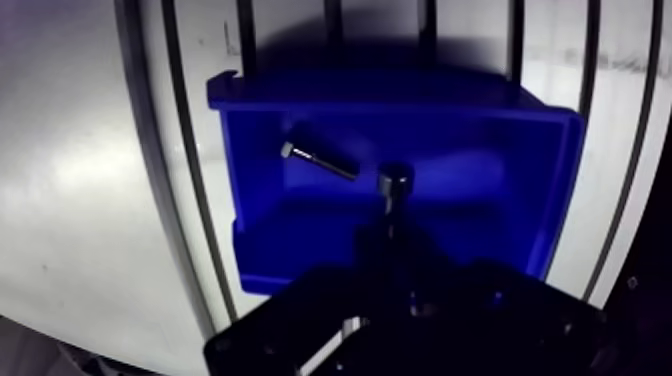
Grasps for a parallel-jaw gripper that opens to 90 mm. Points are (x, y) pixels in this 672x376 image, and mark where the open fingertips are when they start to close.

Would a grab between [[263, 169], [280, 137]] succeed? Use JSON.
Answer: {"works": false, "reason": "finger_hits_object"}

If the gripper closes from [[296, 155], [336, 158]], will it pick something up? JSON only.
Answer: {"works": false, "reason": "too_narrow"}

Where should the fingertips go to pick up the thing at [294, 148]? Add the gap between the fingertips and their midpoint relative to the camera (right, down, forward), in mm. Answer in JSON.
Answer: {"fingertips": [[312, 178], [332, 139]], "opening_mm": 28, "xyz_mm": [0, -19, 222]}

